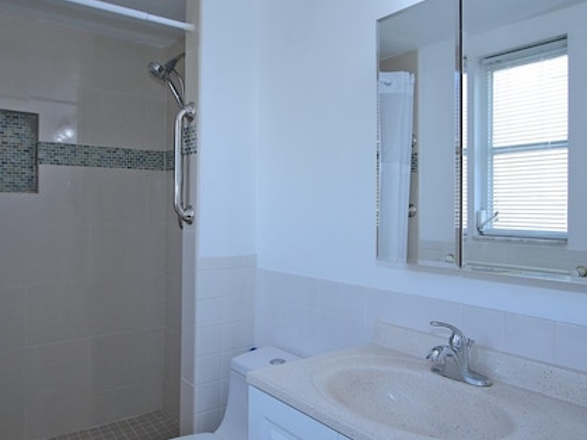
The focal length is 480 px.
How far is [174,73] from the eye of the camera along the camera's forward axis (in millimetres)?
2608

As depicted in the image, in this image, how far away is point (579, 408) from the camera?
3.62 feet

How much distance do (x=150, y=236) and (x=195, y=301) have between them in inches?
38.3

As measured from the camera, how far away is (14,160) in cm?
247

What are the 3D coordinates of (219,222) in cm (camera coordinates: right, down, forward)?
(-32, 1, 209)

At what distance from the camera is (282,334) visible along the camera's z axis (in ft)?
6.69

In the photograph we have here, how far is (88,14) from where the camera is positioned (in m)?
2.41

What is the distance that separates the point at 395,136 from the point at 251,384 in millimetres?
887

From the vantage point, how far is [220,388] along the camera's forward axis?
2.10 metres

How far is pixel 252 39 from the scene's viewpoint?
219 cm

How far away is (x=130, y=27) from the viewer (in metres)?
2.59

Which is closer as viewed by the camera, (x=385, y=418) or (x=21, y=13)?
(x=385, y=418)

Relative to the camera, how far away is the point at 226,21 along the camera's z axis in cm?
211

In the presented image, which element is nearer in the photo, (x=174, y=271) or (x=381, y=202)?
(x=381, y=202)

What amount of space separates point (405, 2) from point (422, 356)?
111 cm

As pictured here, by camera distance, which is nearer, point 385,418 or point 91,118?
point 385,418

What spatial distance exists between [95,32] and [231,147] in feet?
4.03

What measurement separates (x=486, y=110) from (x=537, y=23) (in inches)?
9.7

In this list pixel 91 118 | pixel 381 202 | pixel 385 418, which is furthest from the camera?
pixel 91 118

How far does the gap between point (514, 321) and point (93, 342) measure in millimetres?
2261

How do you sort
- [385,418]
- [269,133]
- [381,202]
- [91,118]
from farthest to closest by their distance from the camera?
[91,118] → [269,133] → [381,202] → [385,418]

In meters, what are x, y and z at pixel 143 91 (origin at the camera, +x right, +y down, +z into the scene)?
(-0.90, -0.77, 2.84)

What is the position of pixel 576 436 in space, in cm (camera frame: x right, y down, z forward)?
(56, 43, 97)
